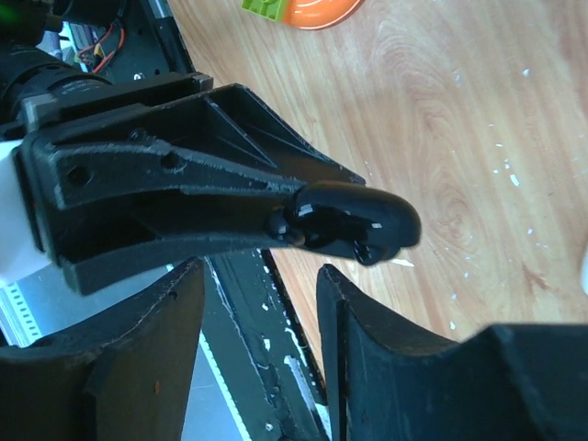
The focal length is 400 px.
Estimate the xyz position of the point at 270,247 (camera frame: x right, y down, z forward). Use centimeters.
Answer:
(-1.1, 1.2, 18.0)

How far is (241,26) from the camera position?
327 millimetres

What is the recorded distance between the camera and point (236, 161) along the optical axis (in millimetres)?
164

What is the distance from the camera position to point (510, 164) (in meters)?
0.275

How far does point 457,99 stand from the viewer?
10.91 inches

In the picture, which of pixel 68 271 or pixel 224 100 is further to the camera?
pixel 224 100

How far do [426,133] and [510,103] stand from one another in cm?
5.5

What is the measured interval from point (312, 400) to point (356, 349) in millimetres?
375

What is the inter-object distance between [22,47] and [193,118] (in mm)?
110

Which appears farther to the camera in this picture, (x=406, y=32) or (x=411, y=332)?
(x=406, y=32)

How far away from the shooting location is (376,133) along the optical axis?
0.307 m

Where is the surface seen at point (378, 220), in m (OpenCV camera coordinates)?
(0.031, 0.000, 0.147)

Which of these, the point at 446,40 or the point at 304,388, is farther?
the point at 304,388

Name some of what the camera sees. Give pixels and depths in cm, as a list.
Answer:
- case [354, 220]: 15.1 cm

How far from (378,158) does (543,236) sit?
0.126 metres

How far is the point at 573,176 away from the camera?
0.263 meters

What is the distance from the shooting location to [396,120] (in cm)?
29.8

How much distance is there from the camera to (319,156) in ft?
0.588
